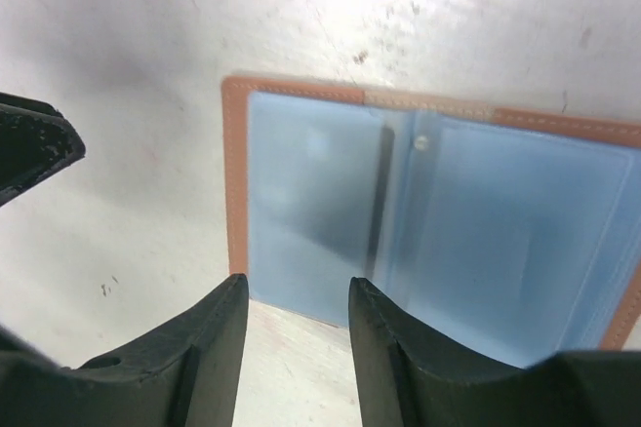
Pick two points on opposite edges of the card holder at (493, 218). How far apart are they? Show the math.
True size ≈ 14.7 cm
Edges: (248, 198), (635, 267)
Size in pixels = √((635 - 248)² + (267 - 198)²) = 393 px
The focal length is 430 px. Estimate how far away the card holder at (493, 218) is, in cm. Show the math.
Distance = focal length · true size / size in pixels = 430 · 14.7 / 393 = 16.1 cm
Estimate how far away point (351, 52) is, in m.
0.147
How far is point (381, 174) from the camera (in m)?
0.161
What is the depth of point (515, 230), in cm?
14.9
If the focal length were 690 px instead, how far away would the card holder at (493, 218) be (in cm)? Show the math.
Distance = focal length · true size / size in pixels = 690 · 14.7 / 393 = 25.8 cm
